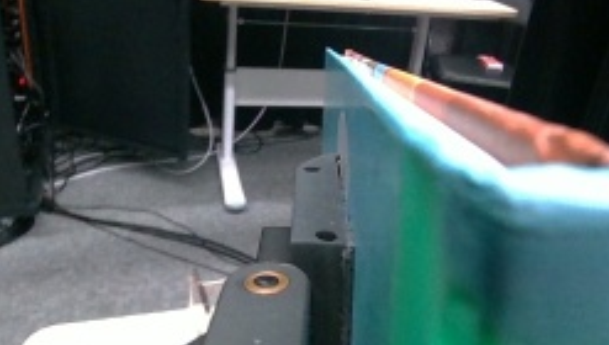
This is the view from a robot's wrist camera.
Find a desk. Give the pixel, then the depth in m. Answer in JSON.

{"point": [353, 3], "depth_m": 1.65}

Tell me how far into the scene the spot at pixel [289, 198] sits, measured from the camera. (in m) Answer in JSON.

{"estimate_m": 2.03}

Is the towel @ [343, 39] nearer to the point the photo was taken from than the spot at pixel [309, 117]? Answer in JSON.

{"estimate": null}

